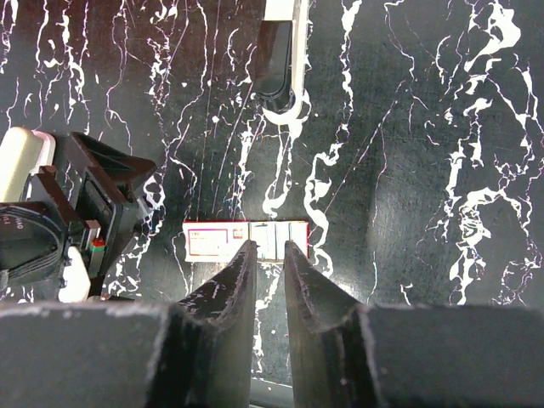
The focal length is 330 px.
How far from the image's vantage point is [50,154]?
0.363m

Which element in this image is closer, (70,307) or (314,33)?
(70,307)

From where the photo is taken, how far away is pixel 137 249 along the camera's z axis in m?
0.357

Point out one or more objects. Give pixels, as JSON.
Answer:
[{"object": "small red-and-white box", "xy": [242, 238]}]

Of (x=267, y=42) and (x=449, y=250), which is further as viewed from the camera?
(x=449, y=250)

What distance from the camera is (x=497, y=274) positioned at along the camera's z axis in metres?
0.286

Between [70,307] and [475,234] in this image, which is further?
[475,234]

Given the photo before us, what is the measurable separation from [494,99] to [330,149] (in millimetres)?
142

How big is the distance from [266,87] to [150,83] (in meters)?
0.154

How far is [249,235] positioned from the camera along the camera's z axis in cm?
31.9

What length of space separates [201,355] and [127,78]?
365 millimetres

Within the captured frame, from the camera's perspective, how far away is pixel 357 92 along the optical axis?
11.78 inches

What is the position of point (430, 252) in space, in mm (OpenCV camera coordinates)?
(138, 40, 295)

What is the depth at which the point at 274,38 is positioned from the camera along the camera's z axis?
25.7 cm

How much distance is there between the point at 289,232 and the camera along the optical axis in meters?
0.316

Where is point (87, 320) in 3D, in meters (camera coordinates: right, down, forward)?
(-0.019, 0.011, 0.033)

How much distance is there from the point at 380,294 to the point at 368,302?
13mm

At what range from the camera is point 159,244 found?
35.1 centimetres
